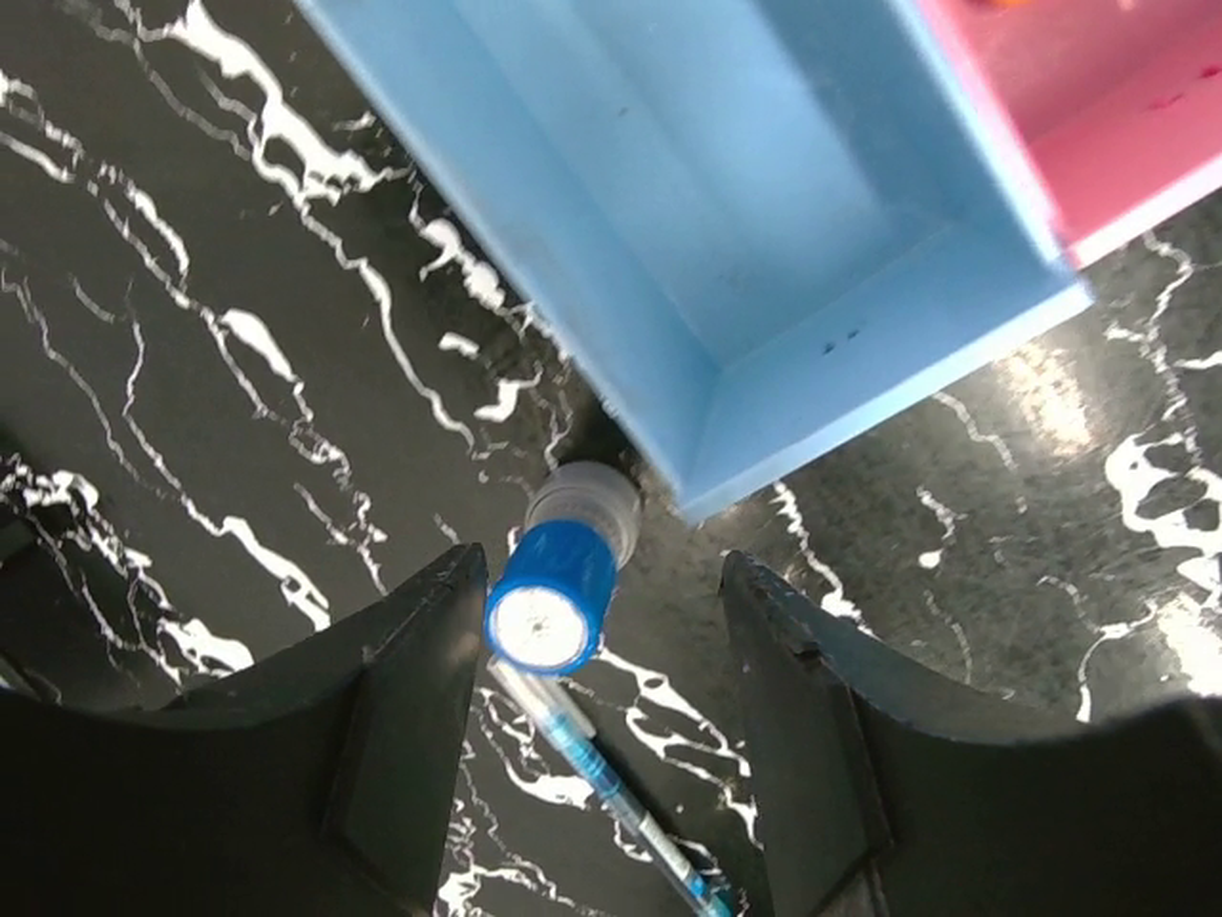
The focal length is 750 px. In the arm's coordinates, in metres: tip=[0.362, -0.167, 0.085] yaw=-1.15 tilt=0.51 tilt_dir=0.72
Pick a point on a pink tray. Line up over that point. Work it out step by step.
Pink tray: pixel (1104, 85)
Going straight down, the gripper lands at: (647, 439)
Gap right in the picture: about 0.099 m
Gap up in the picture: about 0.093 m
Picture right, in the arm's axes = (cos(yaw), sin(yaw)) = (cos(-1.15), sin(-1.15)) = (0.408, -0.913)
Picture up, in the arm's axes = (-sin(yaw), cos(yaw)) = (0.913, 0.408)
Move = gap right * picture right + gap up * picture up = 0.099 * (0.408, -0.913) + 0.093 * (0.913, 0.408) = (0.125, -0.052) m
New position = tip + move = (0.362, -0.167) + (0.125, -0.052) = (0.487, -0.219) m
Distance to move = sqrt(0.125^2 + (-0.052)^2) = 0.135 m
Lined up before the move (within 0.02 m)? 0.135 >= 0.02, so no
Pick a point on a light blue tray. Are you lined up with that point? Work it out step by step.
Light blue tray: pixel (753, 201)
Going straight down, the gripper lands at: (647, 439)
Gap right in the picture: about 0.025 m
Gap up in the picture: about 0.066 m
Picture right, in the arm's axes = (cos(yaw), sin(yaw)) = (cos(-1.15), sin(-1.15)) = (0.408, -0.913)
Picture up, in the arm's axes = (-sin(yaw), cos(yaw)) = (0.913, 0.408)
Move = gap right * picture right + gap up * picture up = 0.025 * (0.408, -0.913) + 0.066 * (0.913, 0.408) = (0.070, 0.004) m
New position = tip + move = (0.362, -0.167) + (0.070, 0.004) = (0.432, -0.163) m
Distance to move = sqrt(0.070^2 + 0.004^2) = 0.070 m
Lined up (within 0.02 m)? 0.070 >= 0.02, so no
